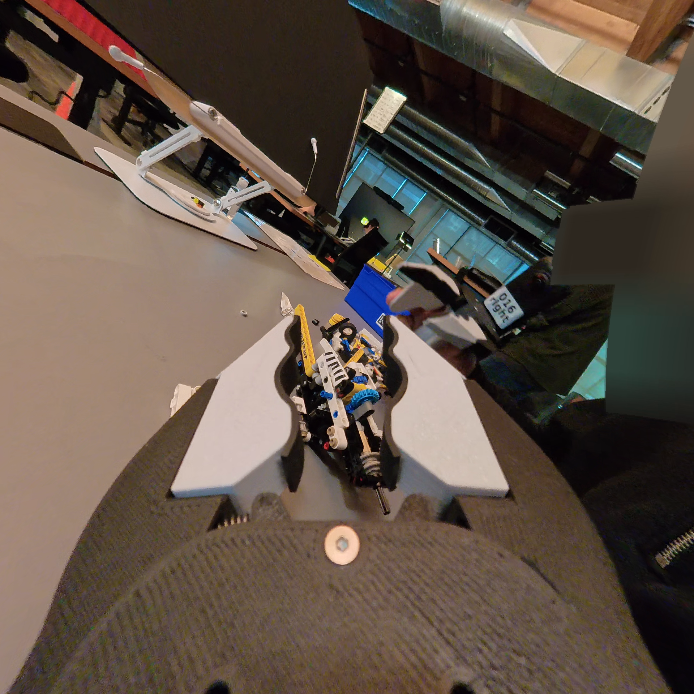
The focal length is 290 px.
[request] The white arm stand located at (153, 189) closer than 90 centimeters to the lens?
[A] No
[B] Yes
[reply] B
[request] Looking at this photo, what's the depth of the grey table located at (112, 338)?
[A] 30.6 centimeters
[B] 10.8 centimeters
[C] 18.2 centimeters
[D] 6.4 centimeters
[reply] C
[request] Estimate the camera's range to pixel (207, 152).
[A] 222.0 centimeters
[B] 415.7 centimeters
[reply] B
[request] is pixel (133, 24) nearer to camera compared to pixel (619, 178)
[A] No
[B] Yes
[reply] B
[request] Need to know if pixel (227, 483) is further from the camera than pixel (378, 266).
[A] Yes
[B] No
[reply] B
